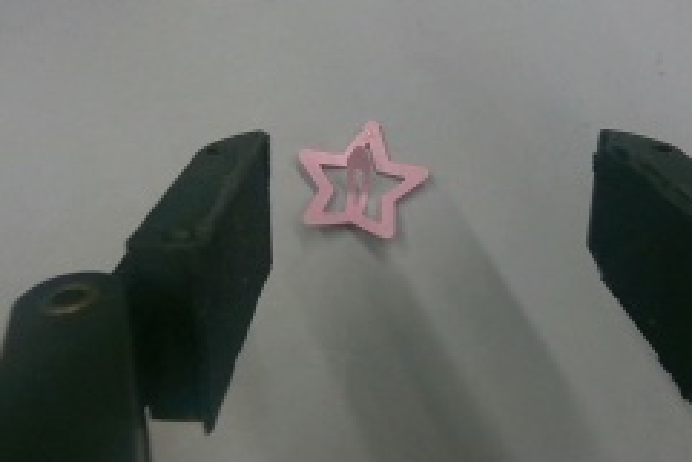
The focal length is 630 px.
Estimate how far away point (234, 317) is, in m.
0.080
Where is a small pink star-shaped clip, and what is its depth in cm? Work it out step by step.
Location: (363, 162)
Edges: (311, 179), (426, 179)
Size in pixels = 426 - 311 = 115 px
Physical size ≈ 2.5 cm
Distance from the camera = focal length * physical size / size in pixels = 630 * 2.5 / 115 = 13.7 cm
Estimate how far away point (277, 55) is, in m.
0.153
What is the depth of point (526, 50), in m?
0.153
